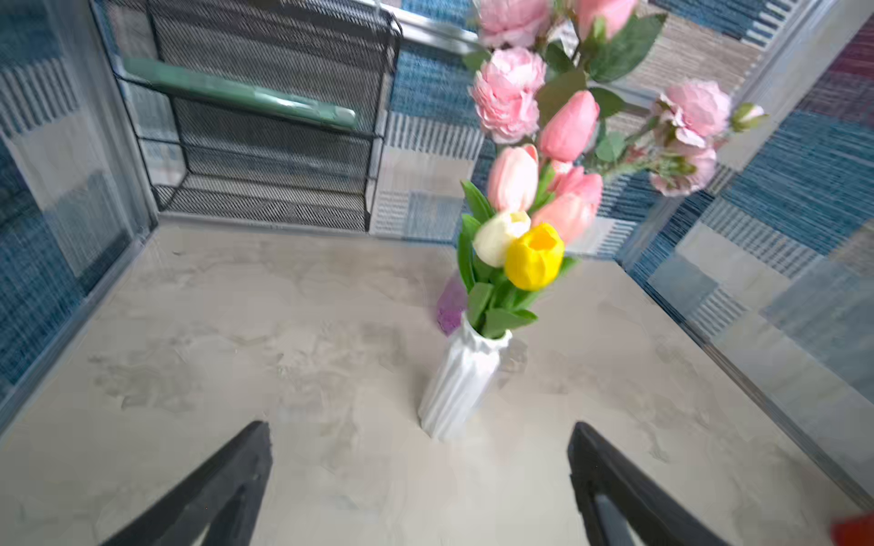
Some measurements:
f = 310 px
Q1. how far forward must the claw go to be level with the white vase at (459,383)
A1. 17.5 centimetres

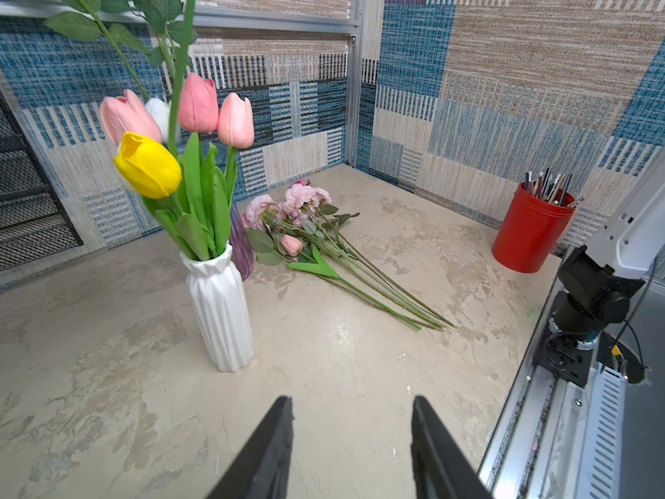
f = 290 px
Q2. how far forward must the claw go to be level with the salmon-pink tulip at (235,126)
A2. 21.8 centimetres

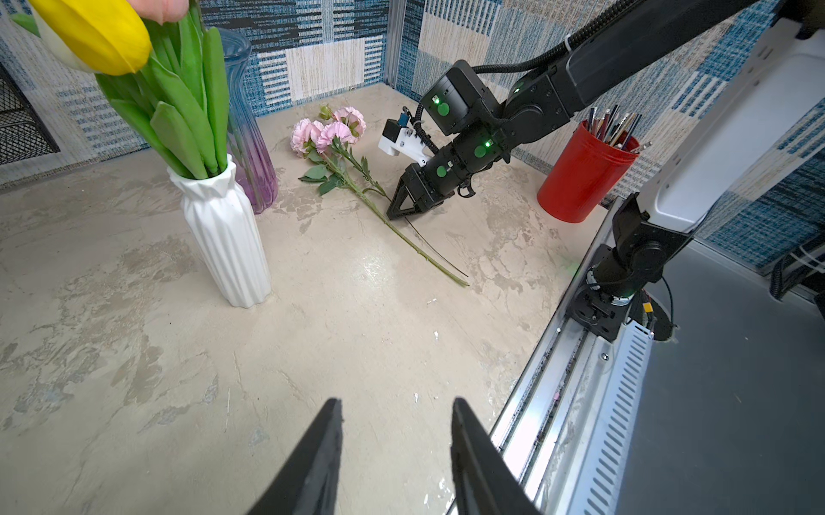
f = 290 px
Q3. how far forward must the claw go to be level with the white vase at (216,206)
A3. 18.8 centimetres

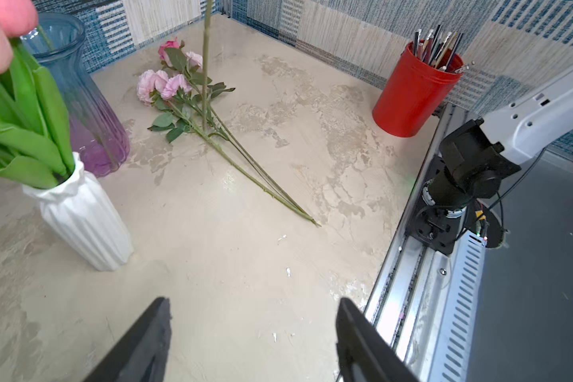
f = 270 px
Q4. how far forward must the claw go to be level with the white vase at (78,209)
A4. 15.4 centimetres

